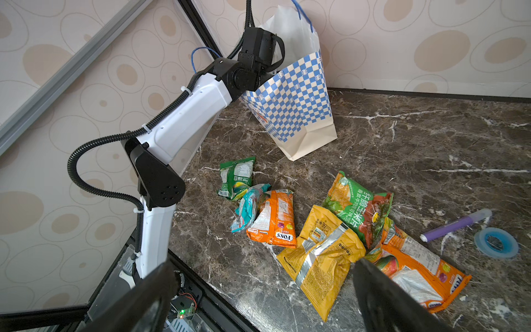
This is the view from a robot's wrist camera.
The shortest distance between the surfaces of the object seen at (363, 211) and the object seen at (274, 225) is 8 cm.
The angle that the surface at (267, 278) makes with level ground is 0 degrees.
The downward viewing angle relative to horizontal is 54 degrees.
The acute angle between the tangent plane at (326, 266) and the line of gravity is 73 degrees.
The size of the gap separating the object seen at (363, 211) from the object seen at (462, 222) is 7 cm.
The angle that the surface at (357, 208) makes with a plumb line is 82 degrees.
